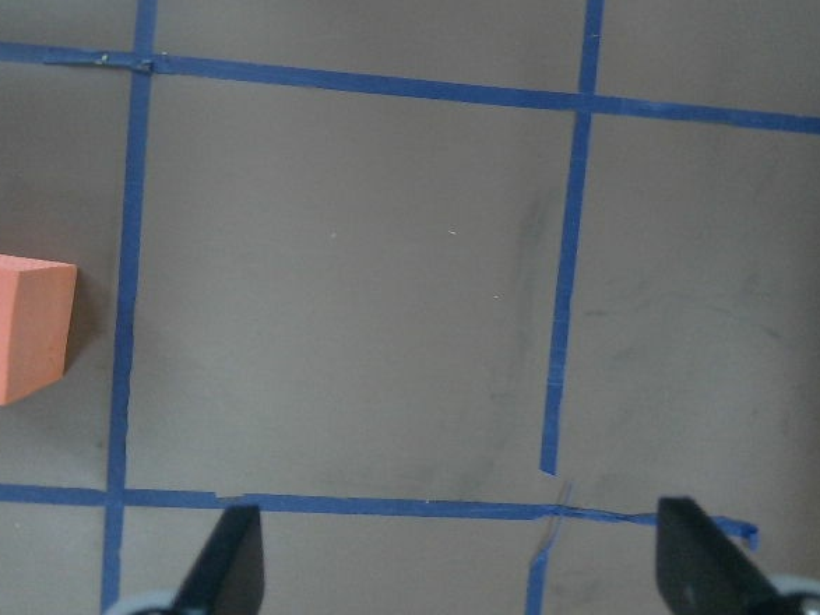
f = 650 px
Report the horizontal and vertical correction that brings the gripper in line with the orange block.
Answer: left by 194 millimeters and up by 34 millimeters
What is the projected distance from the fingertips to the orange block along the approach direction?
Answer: about 140 millimeters
